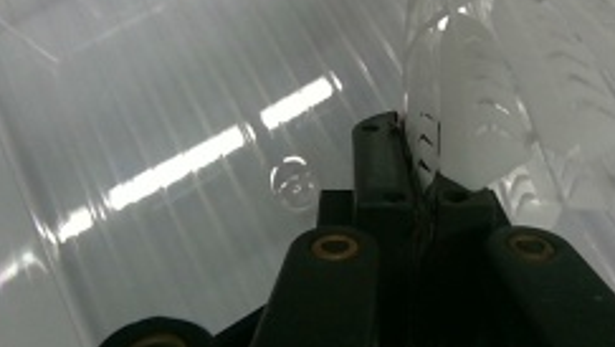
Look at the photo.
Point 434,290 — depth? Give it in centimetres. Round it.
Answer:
8 centimetres.
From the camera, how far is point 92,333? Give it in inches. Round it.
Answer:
7 inches.
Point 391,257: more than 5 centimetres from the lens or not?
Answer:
Yes.
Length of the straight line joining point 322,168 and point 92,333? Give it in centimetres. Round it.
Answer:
8 centimetres.
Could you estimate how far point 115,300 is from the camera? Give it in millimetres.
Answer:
172 millimetres.
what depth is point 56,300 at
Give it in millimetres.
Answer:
174 millimetres.
